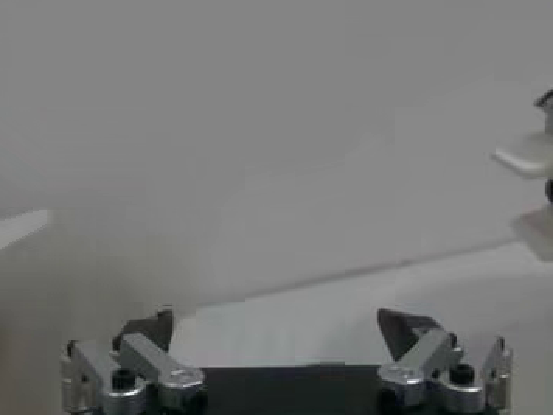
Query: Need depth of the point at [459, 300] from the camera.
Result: About 23.1 inches from the camera.
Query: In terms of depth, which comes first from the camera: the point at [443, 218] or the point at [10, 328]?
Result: That's the point at [443, 218].
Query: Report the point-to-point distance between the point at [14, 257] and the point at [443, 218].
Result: My estimate is 25.3 inches.
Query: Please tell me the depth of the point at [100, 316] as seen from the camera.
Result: Around 31.2 inches.
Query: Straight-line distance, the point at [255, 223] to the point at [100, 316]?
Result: Roughly 11.6 inches in a straight line.
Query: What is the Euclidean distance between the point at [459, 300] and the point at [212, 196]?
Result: Around 13.7 inches, point to point.
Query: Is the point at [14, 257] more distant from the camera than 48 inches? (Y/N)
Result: N.
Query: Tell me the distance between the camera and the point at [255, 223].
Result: That's 28.8 inches.
